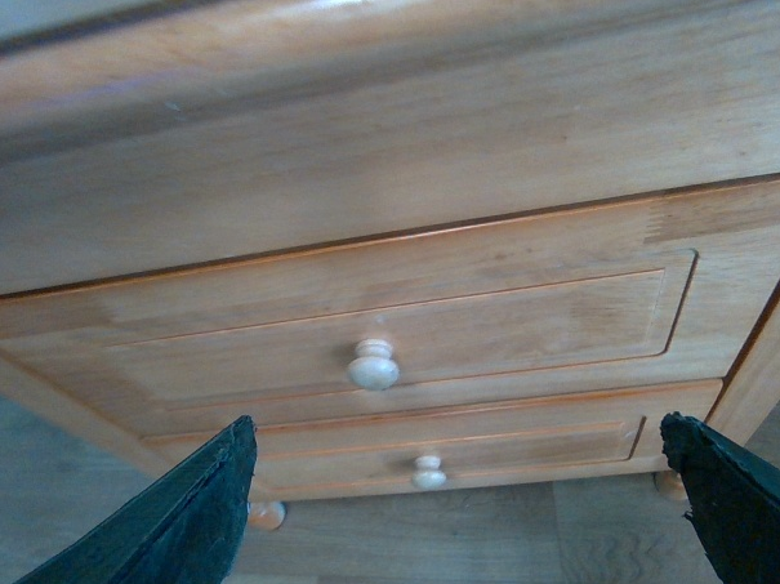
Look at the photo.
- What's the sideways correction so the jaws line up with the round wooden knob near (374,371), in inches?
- left: 1.0 inches
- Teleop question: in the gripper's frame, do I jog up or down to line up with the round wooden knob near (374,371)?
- down
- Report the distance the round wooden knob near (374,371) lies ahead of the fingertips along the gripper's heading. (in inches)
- 4.6 inches
